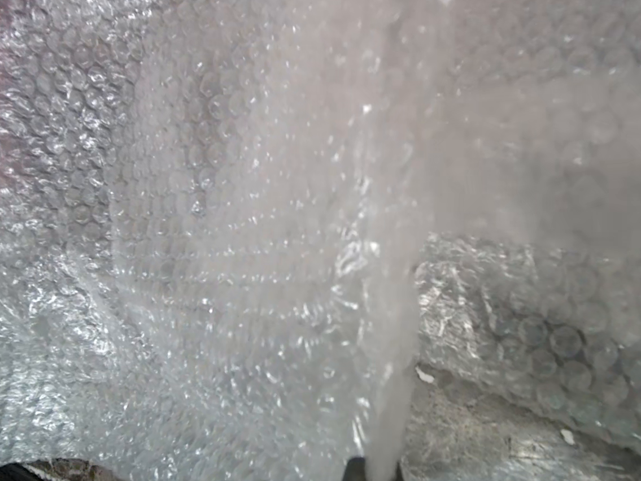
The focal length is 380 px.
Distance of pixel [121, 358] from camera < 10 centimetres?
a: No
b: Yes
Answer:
a: No
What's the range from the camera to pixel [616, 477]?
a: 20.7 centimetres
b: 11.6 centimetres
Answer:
b: 11.6 centimetres
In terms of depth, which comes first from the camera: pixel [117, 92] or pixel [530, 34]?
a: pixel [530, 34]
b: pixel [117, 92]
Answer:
a: pixel [530, 34]
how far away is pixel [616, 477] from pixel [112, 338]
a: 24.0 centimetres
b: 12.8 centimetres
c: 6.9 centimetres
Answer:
a: 24.0 centimetres
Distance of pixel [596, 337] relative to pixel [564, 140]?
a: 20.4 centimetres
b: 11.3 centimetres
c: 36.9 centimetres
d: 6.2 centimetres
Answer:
d: 6.2 centimetres
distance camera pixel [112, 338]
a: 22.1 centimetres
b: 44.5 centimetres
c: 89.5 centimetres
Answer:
a: 22.1 centimetres
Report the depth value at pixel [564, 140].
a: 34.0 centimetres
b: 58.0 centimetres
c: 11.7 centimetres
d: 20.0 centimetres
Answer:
c: 11.7 centimetres
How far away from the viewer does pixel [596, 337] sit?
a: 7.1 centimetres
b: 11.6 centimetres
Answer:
b: 11.6 centimetres
